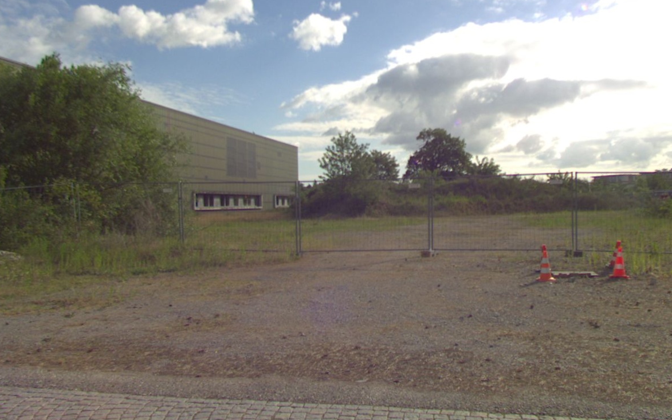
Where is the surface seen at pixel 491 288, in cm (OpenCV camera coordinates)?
(255, 124, 926)

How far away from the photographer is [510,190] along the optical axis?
221 ft

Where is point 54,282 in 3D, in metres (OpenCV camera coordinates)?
(-5.61, 1.40, 11.74)

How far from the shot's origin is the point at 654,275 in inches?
388

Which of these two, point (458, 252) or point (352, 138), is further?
point (352, 138)

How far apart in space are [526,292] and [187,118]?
52.3m

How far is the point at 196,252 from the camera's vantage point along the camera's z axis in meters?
16.3

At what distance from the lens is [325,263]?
13.6 meters

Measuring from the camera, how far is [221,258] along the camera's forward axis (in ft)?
45.6

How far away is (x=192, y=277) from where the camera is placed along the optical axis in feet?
39.5

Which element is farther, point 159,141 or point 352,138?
point 352,138

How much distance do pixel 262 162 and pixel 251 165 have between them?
365cm

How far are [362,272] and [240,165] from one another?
58.6 m

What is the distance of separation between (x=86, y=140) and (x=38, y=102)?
70.4 inches

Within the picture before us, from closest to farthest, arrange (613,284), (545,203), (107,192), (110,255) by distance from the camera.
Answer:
(613,284) → (110,255) → (107,192) → (545,203)

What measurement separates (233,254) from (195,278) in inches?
129

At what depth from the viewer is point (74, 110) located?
64.5 feet

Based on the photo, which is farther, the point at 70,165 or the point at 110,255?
the point at 70,165

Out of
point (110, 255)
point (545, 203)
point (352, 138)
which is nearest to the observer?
point (110, 255)

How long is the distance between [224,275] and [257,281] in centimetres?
107

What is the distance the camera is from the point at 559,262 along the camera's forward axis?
12109mm

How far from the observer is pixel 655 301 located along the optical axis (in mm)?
7771

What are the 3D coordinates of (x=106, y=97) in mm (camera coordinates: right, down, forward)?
(-7783, -3750, 19776)
